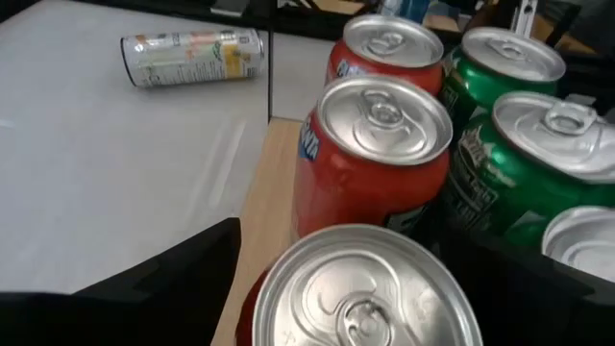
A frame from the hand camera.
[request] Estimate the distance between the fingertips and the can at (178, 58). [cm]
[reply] About 33.3 cm from the can at (178, 58).
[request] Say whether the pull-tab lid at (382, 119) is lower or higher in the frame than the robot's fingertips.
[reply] The pull-tab lid at (382, 119) is higher in the frame.
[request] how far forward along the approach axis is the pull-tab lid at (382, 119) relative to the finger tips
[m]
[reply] The pull-tab lid at (382, 119) is 0.029 m ahead.
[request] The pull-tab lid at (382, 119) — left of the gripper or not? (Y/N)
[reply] N
